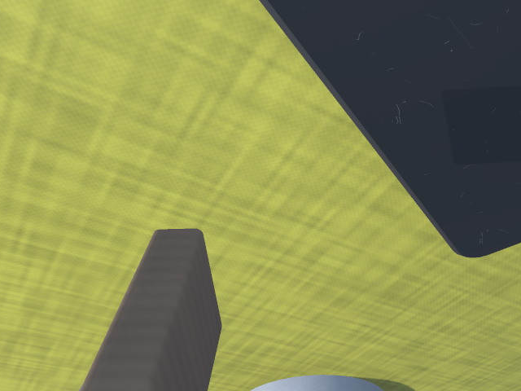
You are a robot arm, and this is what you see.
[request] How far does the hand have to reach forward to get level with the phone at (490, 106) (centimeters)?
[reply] Roughly 5.6 cm ahead of the tips.
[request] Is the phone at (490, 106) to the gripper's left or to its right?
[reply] Going by the photo, right.
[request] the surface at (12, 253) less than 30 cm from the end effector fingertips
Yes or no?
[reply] Yes
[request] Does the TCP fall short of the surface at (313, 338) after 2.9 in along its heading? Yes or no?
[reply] Yes
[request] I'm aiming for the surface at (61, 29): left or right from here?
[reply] Left, judging by the image.
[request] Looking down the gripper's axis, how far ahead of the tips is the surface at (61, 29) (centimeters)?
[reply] Around 5.2 cm to go.
